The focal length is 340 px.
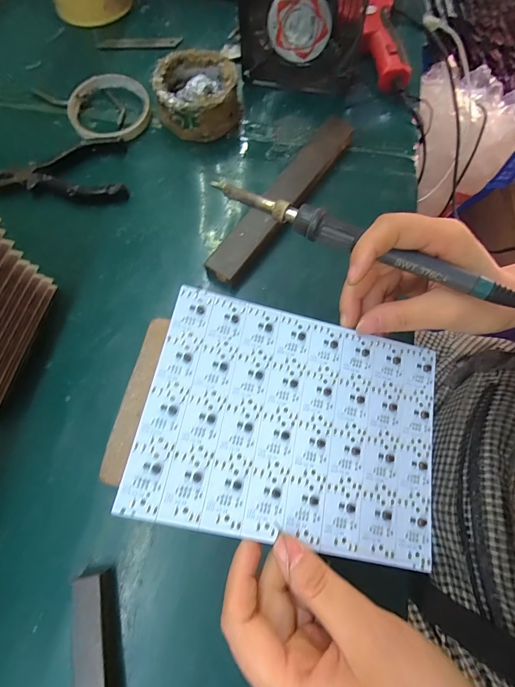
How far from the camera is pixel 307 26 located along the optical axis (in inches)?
12.72

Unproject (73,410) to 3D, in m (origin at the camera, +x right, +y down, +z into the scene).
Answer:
(-0.145, 0.053, 0.270)

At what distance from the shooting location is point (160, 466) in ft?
0.578

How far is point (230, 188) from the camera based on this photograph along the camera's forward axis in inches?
8.88

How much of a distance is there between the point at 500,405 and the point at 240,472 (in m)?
0.249

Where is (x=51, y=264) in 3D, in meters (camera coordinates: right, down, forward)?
(-0.187, -0.072, 0.312)

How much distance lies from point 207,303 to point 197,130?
23.6cm

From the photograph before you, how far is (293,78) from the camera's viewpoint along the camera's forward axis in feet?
1.243

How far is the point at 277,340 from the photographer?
210mm

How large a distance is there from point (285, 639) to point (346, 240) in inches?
8.16

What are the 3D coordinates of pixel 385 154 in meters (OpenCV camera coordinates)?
(0.131, -0.194, 0.353)

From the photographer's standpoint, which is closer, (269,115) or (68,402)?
(68,402)

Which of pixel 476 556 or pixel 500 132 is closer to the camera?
pixel 476 556

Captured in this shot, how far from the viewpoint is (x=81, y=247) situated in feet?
1.039

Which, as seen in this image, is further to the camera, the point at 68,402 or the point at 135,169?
the point at 135,169

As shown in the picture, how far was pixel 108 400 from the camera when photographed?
0.273 m

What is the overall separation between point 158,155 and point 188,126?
4.1cm

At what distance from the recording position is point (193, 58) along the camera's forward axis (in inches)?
13.84

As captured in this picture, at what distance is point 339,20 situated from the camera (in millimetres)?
377

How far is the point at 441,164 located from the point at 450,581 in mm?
653

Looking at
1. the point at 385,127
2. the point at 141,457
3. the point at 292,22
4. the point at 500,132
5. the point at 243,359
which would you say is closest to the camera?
the point at 141,457

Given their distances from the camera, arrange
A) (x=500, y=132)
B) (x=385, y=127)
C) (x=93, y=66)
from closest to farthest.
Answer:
(x=385, y=127) → (x=93, y=66) → (x=500, y=132)

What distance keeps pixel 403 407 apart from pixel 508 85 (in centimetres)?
94.2
